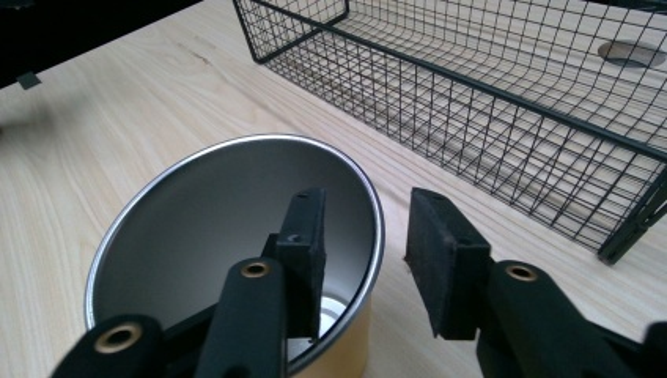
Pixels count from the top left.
In this photo, of point (228, 51) and point (534, 287), the more distant one is point (228, 51).
Out of point (244, 40) and point (420, 356), closest to the camera is point (420, 356).
As far as I can tell, point (491, 66) is 32.0 centimetres from the camera.
Point (244, 40) and point (534, 287) sit about 45.7 centimetres from each other.
Point (491, 126) has a depth from the camera of 26.7 centimetres.
From where the picture was taken, point (496, 126) is about 26.6 centimetres away.
